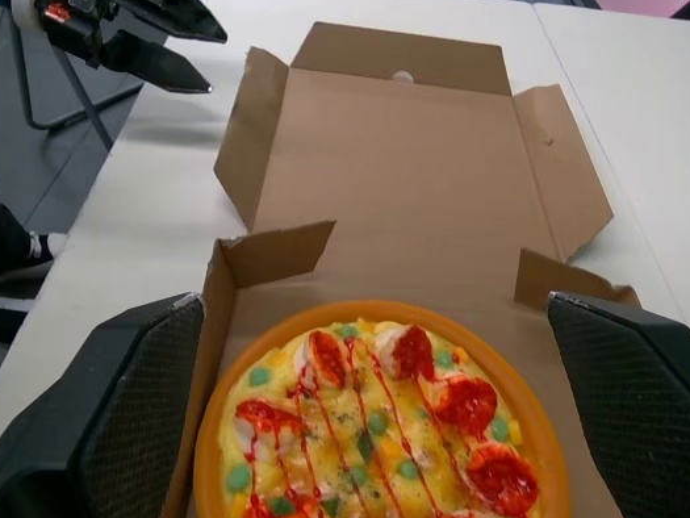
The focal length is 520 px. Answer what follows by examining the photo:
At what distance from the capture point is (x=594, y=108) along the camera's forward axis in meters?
0.49

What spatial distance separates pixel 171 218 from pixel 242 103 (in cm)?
10.0

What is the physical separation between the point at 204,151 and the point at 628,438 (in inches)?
13.40

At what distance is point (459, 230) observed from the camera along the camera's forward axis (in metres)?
0.35

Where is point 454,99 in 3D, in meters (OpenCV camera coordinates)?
(0.096, -0.141, 0.456)

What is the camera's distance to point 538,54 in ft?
1.71

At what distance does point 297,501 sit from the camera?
0.681 feet

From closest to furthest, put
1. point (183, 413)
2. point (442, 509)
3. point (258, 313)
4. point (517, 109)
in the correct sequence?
point (183, 413) → point (442, 509) → point (258, 313) → point (517, 109)

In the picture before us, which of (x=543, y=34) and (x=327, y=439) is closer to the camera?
(x=327, y=439)

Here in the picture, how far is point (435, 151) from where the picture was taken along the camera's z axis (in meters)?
0.41

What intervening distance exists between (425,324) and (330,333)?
5.2 cm

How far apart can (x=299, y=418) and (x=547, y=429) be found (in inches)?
4.62

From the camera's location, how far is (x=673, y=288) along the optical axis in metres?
0.35

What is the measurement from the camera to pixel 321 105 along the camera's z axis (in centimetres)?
42.8

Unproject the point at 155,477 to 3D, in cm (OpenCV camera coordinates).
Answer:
(-2.8, 3.2, 7.4)

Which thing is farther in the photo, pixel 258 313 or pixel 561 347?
pixel 258 313

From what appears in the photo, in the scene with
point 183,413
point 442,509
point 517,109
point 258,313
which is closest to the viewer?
point 183,413

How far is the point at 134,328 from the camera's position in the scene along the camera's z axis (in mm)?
74

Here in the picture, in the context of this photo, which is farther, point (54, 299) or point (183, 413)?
point (54, 299)

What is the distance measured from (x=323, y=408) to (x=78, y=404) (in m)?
0.18

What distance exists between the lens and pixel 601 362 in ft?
0.27

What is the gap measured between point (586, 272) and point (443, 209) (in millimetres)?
108

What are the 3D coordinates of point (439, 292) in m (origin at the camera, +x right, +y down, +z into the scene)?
(0.058, 0.021, 0.318)
